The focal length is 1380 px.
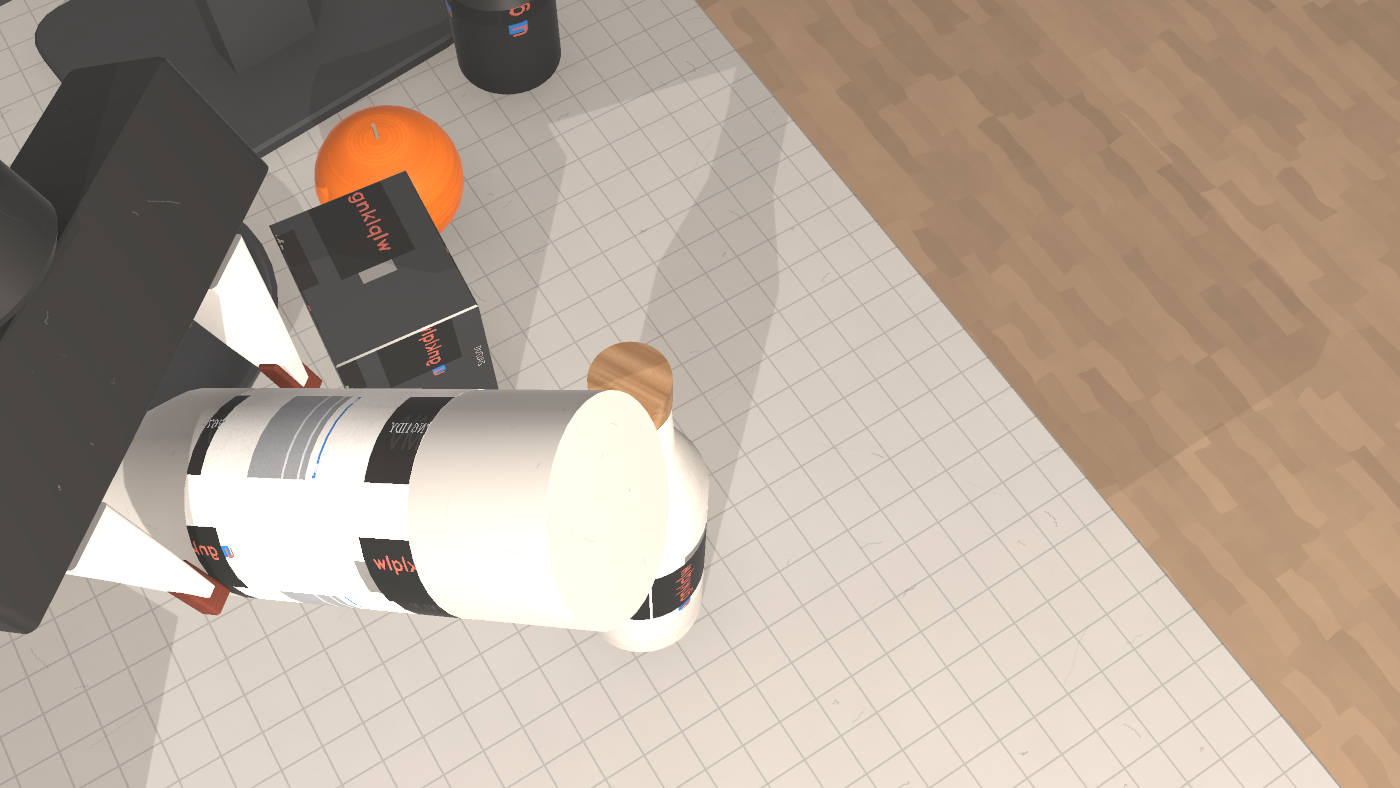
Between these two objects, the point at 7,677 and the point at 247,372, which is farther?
the point at 247,372

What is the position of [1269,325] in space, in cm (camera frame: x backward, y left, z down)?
(-149.9, -61.8, -7.4)

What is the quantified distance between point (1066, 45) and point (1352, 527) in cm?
65.9

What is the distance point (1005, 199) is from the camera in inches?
61.74

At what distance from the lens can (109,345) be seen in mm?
327

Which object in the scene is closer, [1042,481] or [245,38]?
[1042,481]

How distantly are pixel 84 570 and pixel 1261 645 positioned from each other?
48.70 inches

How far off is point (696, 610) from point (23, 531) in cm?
40.1

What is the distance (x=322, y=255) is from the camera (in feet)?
2.06

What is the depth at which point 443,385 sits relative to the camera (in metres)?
0.66

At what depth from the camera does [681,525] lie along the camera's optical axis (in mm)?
551

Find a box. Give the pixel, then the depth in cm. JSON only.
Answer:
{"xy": [386, 291], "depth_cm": 62.0}

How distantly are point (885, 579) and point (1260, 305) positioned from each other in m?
0.99

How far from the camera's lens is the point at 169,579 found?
357 mm

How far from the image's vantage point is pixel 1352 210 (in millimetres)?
1570

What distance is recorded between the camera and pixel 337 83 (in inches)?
32.19

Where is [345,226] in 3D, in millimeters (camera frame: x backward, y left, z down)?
(-636, 163, -77)
